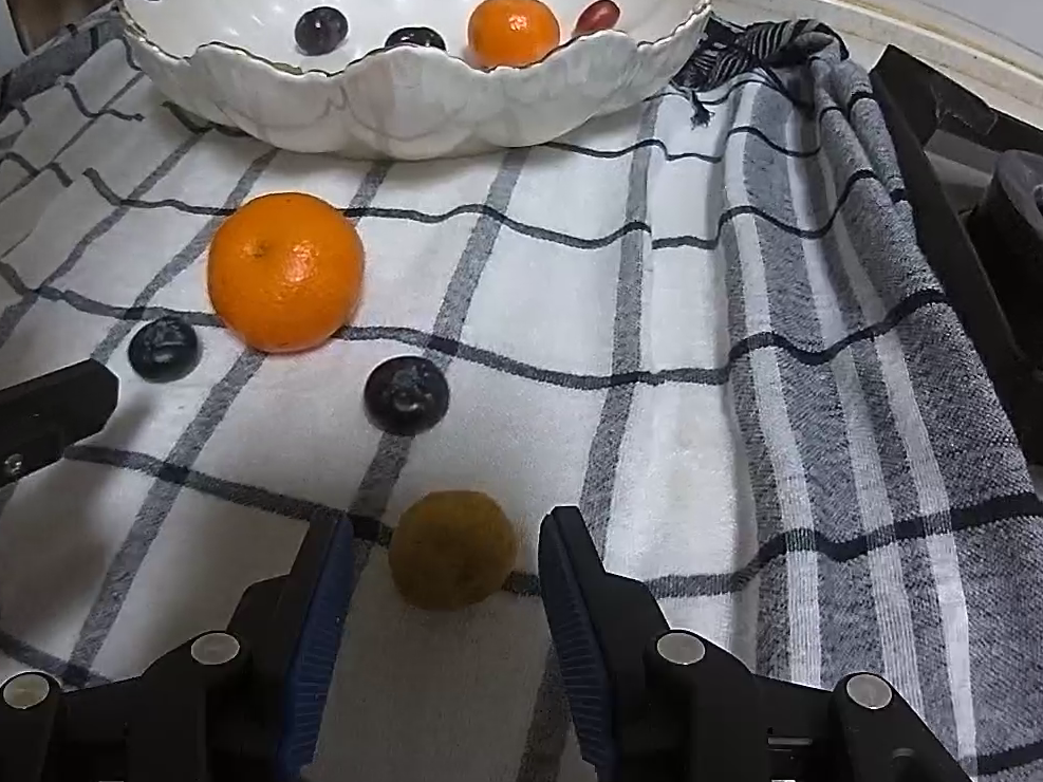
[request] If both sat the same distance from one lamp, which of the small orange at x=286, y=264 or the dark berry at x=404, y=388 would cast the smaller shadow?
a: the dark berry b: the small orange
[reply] a
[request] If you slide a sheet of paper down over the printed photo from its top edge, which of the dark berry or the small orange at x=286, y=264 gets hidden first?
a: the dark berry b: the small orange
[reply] b
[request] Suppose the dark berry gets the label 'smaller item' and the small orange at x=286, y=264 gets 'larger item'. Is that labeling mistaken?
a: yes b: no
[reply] b
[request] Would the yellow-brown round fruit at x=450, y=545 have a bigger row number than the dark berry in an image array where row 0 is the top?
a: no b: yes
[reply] b
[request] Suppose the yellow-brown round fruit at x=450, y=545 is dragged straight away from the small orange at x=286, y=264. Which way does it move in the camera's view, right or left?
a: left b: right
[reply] b
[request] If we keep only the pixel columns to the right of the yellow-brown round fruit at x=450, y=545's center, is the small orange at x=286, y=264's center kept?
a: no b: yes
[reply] a
